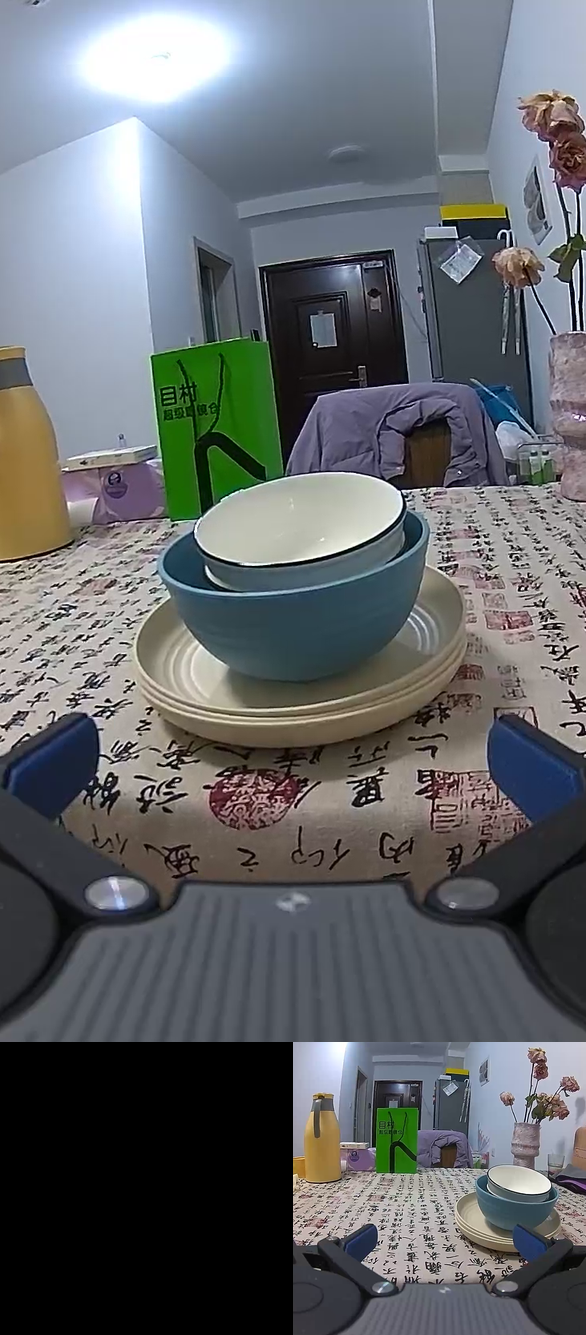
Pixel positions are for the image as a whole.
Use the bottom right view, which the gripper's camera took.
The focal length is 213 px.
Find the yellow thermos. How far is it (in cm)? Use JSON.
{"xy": [321, 1143], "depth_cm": 62.9}
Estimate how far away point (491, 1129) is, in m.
2.43
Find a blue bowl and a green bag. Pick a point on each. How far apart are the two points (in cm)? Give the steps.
Blue bowl: at (515, 1208), depth ~ 29.2 cm
Green bag: at (397, 1140), depth ~ 86.1 cm
Gap across the image ~ 35.5 cm
Depth gap = 86.1 - 29.2 = 56.9 cm
Distance = sqrt(gap across the image**2 + depth gap**2) = sqrt(35.5**2 + 56.9**2) = 67.1 cm
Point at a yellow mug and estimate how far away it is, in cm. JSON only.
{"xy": [295, 1166], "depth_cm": 68.3}
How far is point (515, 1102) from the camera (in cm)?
179.0
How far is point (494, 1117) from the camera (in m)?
2.33
